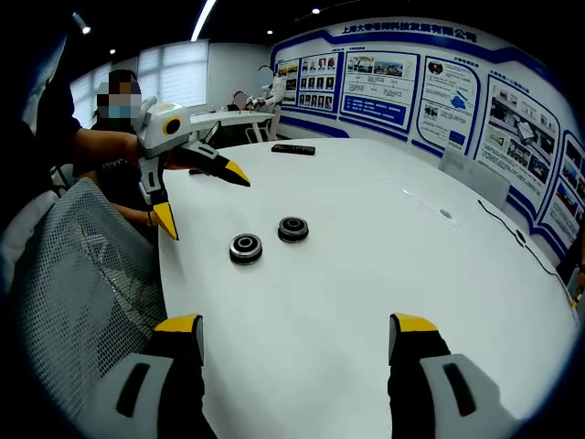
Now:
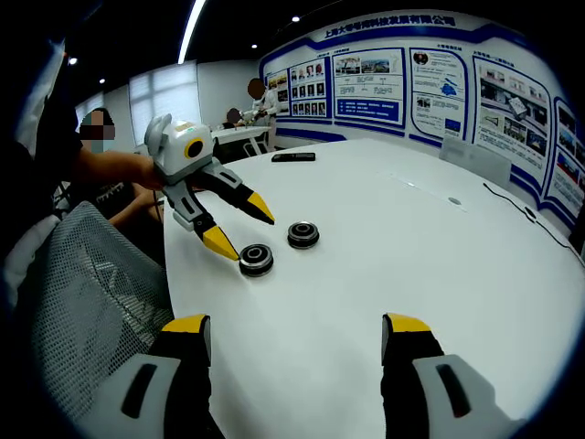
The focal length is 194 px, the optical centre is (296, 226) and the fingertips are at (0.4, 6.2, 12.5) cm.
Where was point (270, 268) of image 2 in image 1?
[259, 258]
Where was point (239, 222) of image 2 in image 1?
[233, 209]
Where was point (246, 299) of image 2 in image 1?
[233, 288]
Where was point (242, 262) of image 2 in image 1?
[232, 250]
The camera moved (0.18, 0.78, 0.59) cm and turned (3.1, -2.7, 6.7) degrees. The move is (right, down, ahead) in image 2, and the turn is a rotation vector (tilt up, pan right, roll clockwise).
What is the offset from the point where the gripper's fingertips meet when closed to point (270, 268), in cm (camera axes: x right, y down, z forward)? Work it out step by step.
In image 1: (259, 258)
Lens distortion: small
Without the rotation = (259, 258) rotated by (-3.1, 2.7, -6.7) degrees = (273, 272)
Disparity in y = 272 - 268 = 4 px, too small to triangulate
Depth by eye: about 23.4 cm
Right of the camera = (x - centre x) * depth / focal length = (270 - 296) * 23.4 / 194 = -3.1 cm
Down from the camera = (y - centre y) * depth / focal length = (268 - 226) * 23.4 / 194 = 5.1 cm
Offset = (right, down, depth) - fingertips = (-3.1, 5.1, 23.4) - (0.4, 6.2, 12.5) = (-3.5, -1.1, 10.9) cm
Is that point where the fingertips would close? no
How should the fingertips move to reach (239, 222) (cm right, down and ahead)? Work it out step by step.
In image 1: (233, 209)
Lens distortion: small
Without the rotation = (233, 209) rotated by (-3.1, 2.7, -6.7) degrees = (242, 226)
Disparity in y = 226 - 222 = 4 px, too small to triangulate
Depth by eye: about 32.9 cm
Right of the camera = (x - centre x) * depth / focal length = (239 - 296) * 32.9 / 194 = -9.7 cm
Down from the camera = (y - centre y) * depth / focal length = (222 - 226) * 32.9 / 194 = -0.7 cm
Offset = (right, down, depth) - fingertips = (-9.7, -0.7, 32.9) - (0.4, 6.2, 12.5) = (-10.1, -6.9, 20.4) cm
Is that point where the fingertips would close? no
